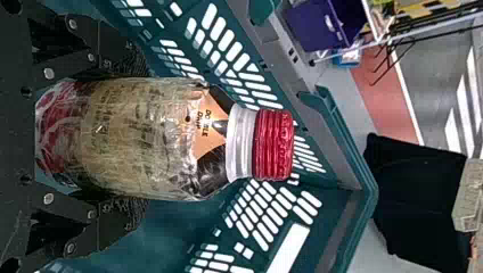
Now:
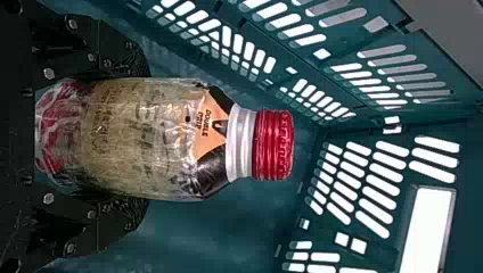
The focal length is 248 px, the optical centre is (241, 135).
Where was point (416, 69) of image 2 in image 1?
[308, 153]
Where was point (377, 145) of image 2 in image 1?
[280, 189]
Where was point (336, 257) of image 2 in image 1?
[231, 259]
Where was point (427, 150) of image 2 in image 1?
[305, 201]
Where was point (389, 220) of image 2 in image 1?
[270, 240]
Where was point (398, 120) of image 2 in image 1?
[298, 176]
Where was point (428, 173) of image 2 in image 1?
[301, 216]
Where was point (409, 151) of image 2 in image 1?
[296, 199]
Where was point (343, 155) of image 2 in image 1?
[258, 189]
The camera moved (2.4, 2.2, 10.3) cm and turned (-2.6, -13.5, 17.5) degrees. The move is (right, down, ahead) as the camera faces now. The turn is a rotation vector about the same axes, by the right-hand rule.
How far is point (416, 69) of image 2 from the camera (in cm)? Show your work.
Match in image 1: (308, 153)
Lens distortion: small
With the camera's turn undone = (308, 153) rotated by (2.6, 13.5, -17.5) degrees = (376, 111)
Parallax in y = 111 − 69 = 42 px
Pixels from centre = 111 − 135 = -24 px
Depth = (focal length × move down − pixels from centre × move ahead) ÷ parallax = (248 × 2.2 − (-24) × 10.3) ÷ 42 = (545.6 − (-247.2)) ÷ 42 = 792.8 ÷ 42 = 18.9 cm
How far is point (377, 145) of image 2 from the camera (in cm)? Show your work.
Match in image 1: (280, 189)
Lens distortion: small
With the camera's turn undone = (280, 189) rotated by (2.6, 13.5, -17.5) degrees = (356, 157)
Parallax in x = 356 − 377 = -21 px
Pixels from centre = 356 − 241 = 115 px
Depth = (focal length × move right − pixels from centre × move ahead) ÷ parallax = (248 × 2.4 − 115 × 10.3) ÷ (-21) = (595.2 − 1184.5) ÷ (-21) = -589.3 ÷ (-21) = 28.1 cm
